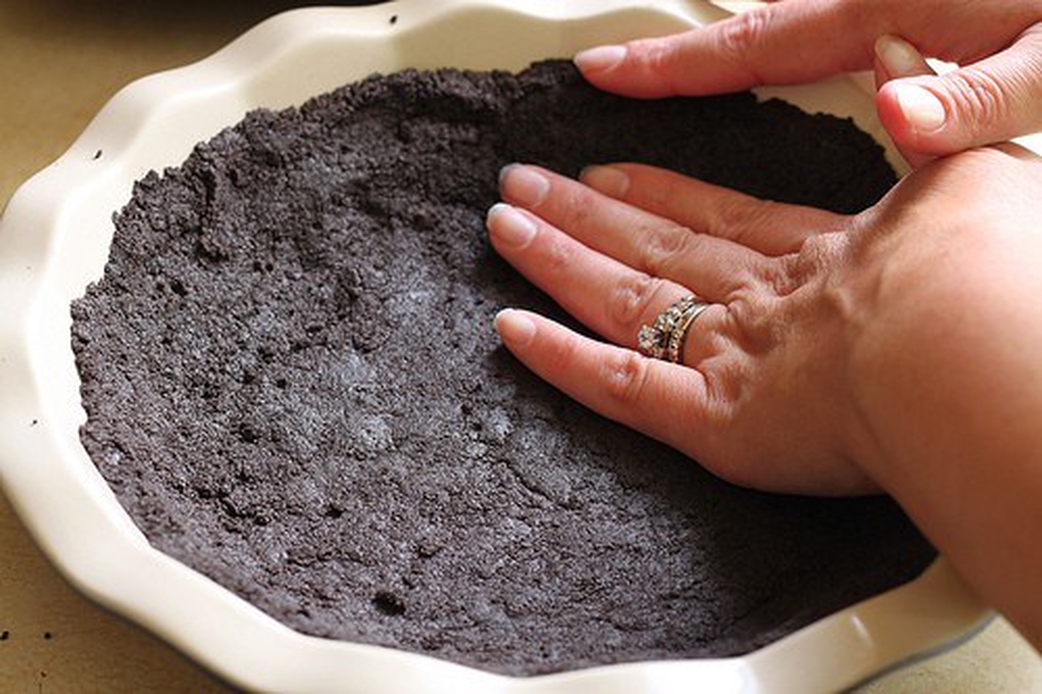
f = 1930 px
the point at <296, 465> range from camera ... 19.5 inches
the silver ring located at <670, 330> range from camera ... 19.9 inches
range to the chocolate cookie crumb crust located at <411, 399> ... 20.3 inches
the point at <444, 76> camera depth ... 21.7 inches
